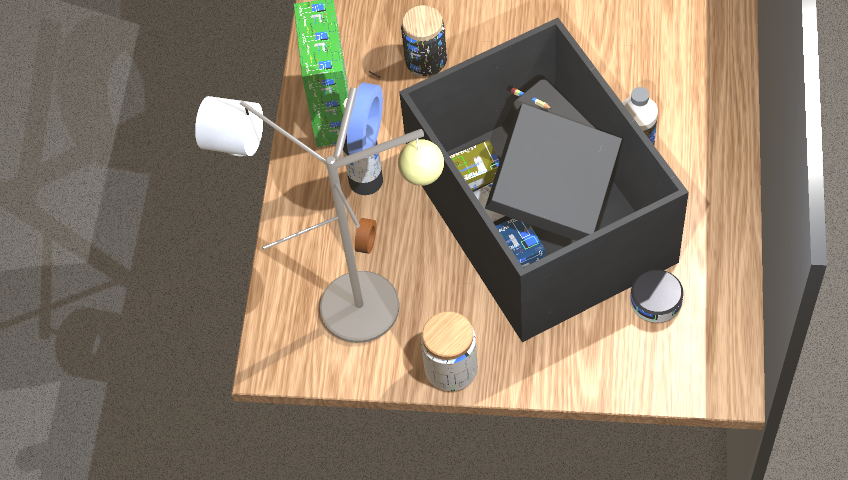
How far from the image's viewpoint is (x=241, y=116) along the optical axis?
2387 mm

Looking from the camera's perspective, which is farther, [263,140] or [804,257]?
[263,140]

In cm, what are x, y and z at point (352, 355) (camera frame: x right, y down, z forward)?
(-11.7, 18.9, 268.9)

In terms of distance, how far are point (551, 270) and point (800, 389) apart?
0.97m

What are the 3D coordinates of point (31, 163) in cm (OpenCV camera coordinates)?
(-87.8, -17.1, 367.8)

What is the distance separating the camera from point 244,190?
360.6 cm

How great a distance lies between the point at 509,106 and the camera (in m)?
2.86

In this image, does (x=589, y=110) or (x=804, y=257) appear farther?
(x=589, y=110)

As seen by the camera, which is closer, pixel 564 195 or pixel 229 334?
pixel 564 195

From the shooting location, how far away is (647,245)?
8.622ft

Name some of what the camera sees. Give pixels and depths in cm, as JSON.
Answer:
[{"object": "box", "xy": [553, 173], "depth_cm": 260.0}]

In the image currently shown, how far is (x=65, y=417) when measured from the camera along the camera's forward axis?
3.35 meters

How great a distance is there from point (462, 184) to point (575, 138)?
0.20 meters

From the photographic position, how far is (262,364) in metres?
2.69

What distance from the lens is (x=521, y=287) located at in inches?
99.39

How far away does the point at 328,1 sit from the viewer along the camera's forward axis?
280.1 cm

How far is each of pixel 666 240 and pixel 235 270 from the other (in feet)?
3.83

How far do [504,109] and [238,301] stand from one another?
2.880 ft
